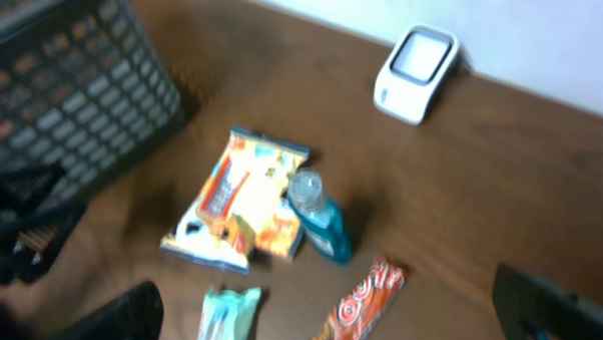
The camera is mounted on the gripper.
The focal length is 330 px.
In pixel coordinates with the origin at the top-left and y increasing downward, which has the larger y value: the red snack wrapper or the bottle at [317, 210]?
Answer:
The red snack wrapper.
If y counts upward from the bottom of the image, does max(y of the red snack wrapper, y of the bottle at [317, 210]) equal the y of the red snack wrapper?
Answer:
No.
